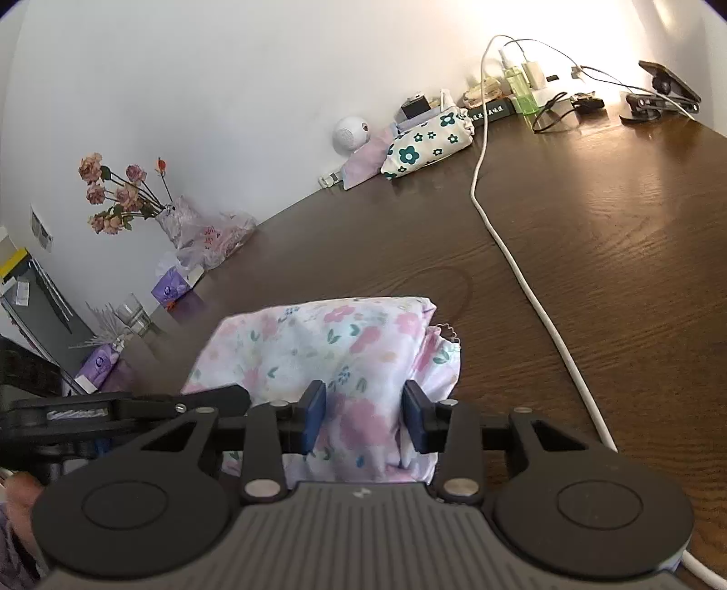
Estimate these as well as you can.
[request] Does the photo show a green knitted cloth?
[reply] no
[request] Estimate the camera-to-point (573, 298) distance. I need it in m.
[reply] ~0.172 m
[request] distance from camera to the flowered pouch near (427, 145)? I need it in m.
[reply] ~0.481 m
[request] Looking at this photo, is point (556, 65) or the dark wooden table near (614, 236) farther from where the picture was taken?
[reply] point (556, 65)
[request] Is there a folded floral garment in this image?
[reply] yes
